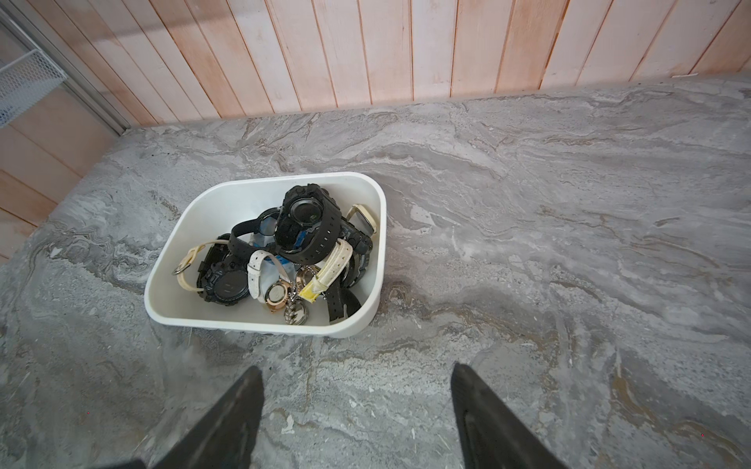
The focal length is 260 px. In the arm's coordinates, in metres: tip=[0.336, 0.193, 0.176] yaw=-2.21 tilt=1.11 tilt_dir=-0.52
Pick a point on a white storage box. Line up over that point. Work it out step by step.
White storage box: at (233, 202)
Where the gripper would land: (404, 414)
Error right in the picture: about -0.200 m
Error up in the picture: about 0.217 m
Picture right, in the arm's axes = (cos(yaw), sin(yaw)) = (cos(-2.21), sin(-2.21)) = (-0.597, -0.803)
Picture up, in the arm's axes = (-sin(yaw), cos(yaw)) = (0.803, -0.597)
Move = error right * picture right + error up * picture up = -0.200 * (-0.597, -0.803) + 0.217 * (0.803, -0.597) = (0.294, 0.031) m
Target = tip + move = (0.336, 0.193) + (0.294, 0.031) = (0.630, 0.224) m
Length of the move = sqrt(0.294^2 + 0.031^2) = 0.296 m
Lined up already (within 0.02 m)? 0.296 >= 0.02, so no
